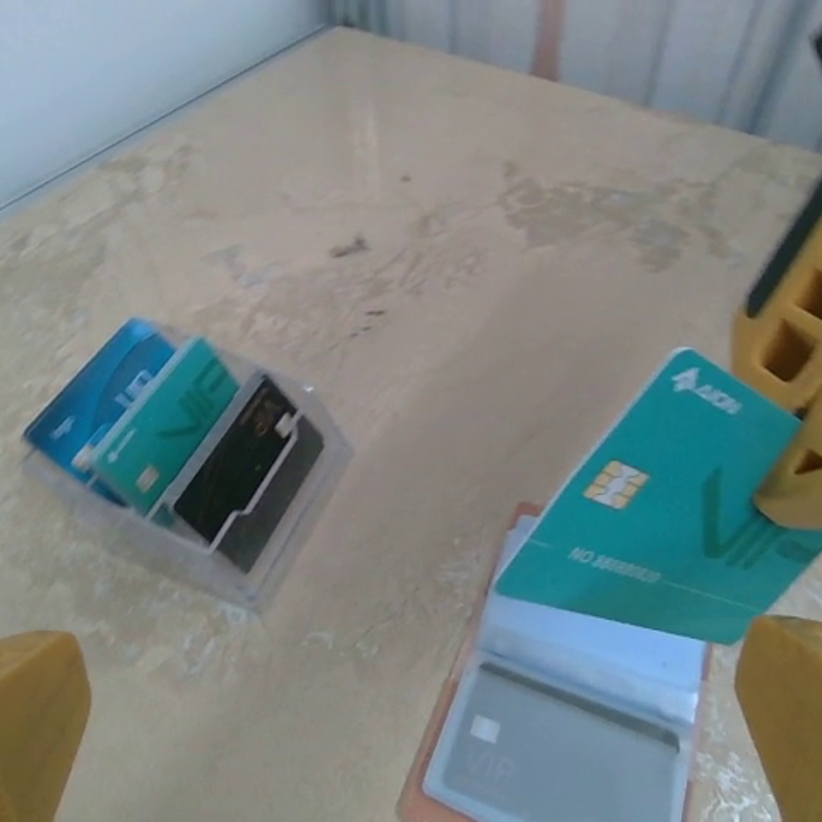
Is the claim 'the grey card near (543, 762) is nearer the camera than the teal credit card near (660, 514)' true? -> No.
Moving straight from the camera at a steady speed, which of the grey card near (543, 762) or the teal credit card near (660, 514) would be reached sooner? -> The teal credit card.
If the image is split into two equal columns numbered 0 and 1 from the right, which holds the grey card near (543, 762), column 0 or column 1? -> Column 0.
